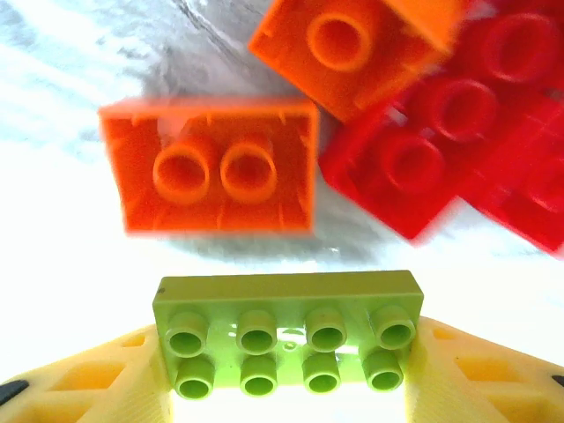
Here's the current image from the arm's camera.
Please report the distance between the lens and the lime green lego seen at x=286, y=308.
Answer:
0.082 m
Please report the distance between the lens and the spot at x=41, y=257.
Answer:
0.115 m
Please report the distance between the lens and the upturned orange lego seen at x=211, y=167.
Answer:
0.083 m
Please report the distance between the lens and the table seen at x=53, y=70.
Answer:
0.091 m
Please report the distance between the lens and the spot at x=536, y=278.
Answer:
0.128 m
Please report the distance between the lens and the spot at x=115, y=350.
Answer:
0.077 m
